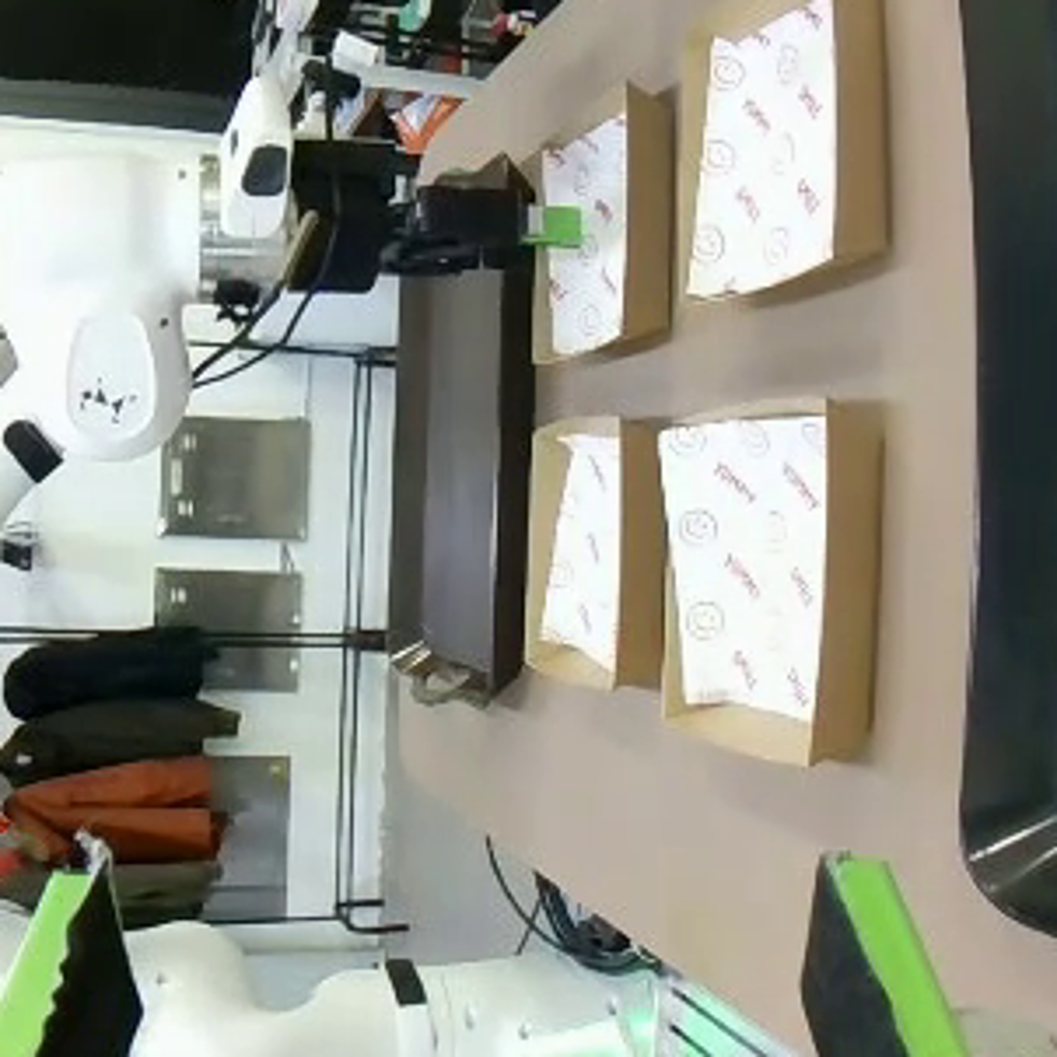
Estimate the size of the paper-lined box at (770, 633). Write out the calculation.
True span: about 14.9 cm
Edge pixels: (770, 404), (770, 757)
Span in the image = 757 - 404 = 353 px
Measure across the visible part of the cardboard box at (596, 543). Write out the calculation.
True span: about 15.3 cm
Edge pixels: (596, 418), (596, 687)
Span in the image = 687 - 418 = 269 px
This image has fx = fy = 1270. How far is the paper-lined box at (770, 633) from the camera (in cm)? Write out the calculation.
Depth = focal length * true span / span in the image = 1270 * 14.9 / 353 = 53.6 cm
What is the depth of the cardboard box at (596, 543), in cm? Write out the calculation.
Depth = focal length * true span / span in the image = 1270 * 15.3 / 269 = 72.2 cm
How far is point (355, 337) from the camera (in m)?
4.29
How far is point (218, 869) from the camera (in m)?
4.19
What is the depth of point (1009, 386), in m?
0.38
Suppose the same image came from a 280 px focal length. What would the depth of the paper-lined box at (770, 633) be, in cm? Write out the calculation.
Depth = focal length * true span / span in the image = 280 * 14.9 / 353 = 11.8 cm
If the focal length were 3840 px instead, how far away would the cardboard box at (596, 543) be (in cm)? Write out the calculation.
Depth = focal length * true span / span in the image = 3840 * 15.3 / 269 = 218.4 cm
